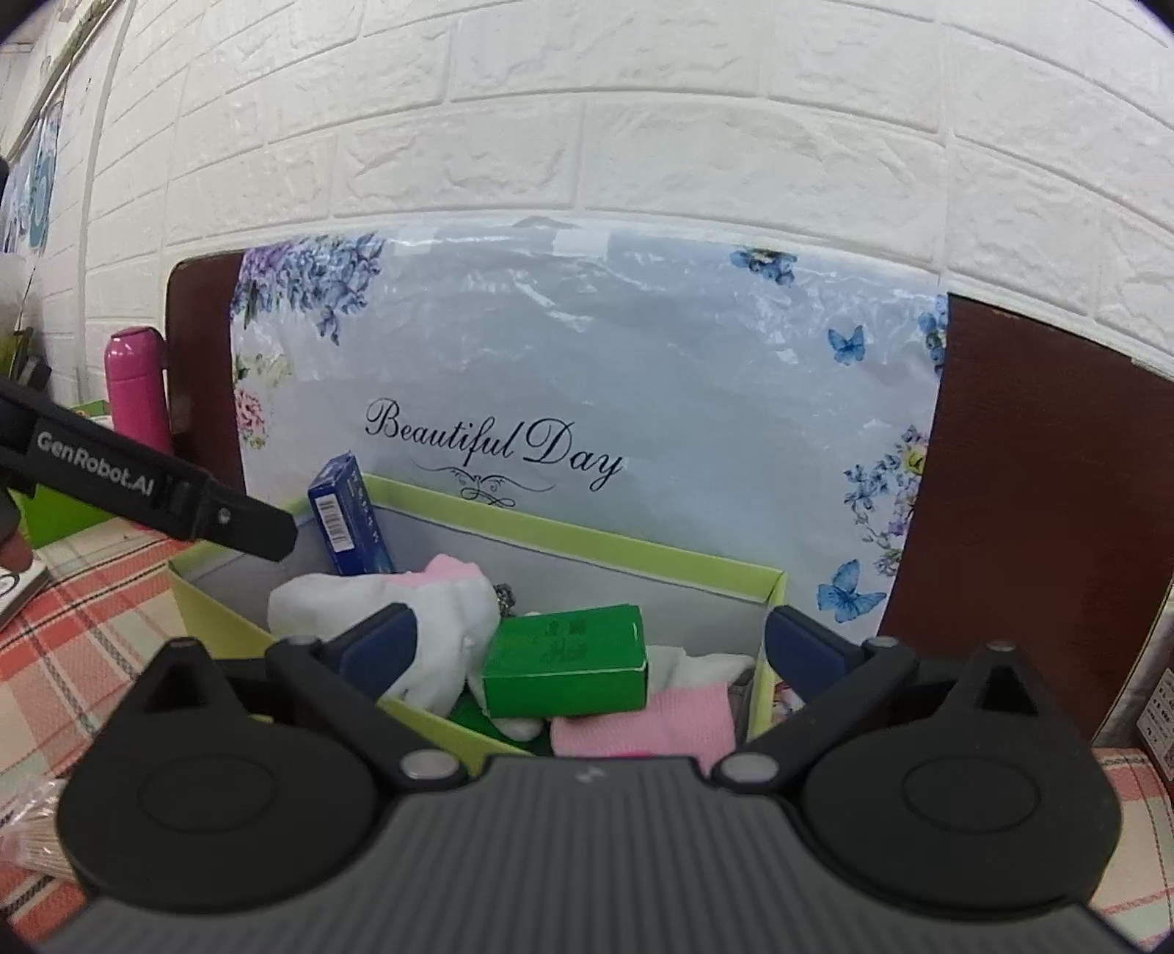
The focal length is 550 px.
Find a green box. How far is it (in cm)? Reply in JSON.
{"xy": [565, 660], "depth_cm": 20.4}
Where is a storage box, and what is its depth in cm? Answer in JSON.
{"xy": [637, 546], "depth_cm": 29.0}
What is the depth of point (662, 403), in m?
0.271
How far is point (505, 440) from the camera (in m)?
0.306
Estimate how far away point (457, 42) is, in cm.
26.9
